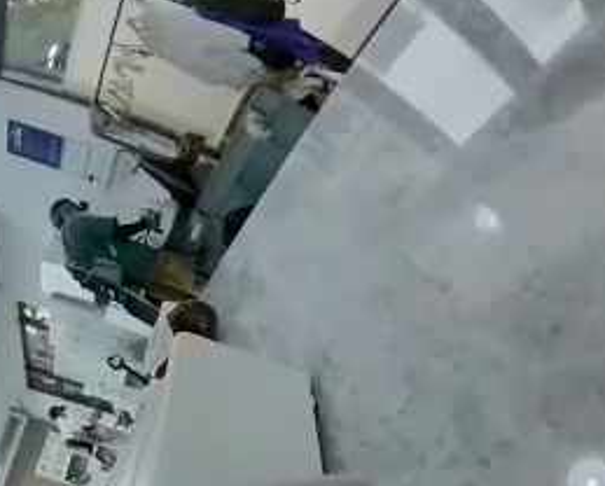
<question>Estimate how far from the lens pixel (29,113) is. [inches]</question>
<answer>around 85.3 inches</answer>
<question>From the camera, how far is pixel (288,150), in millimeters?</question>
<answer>around 2127 millimeters</answer>
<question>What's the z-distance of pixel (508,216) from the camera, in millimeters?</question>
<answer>around 156 millimeters</answer>
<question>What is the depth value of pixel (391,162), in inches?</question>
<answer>around 10.2 inches</answer>
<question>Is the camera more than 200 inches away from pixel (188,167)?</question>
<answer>no</answer>
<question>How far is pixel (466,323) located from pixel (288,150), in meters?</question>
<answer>around 2.064 meters</answer>
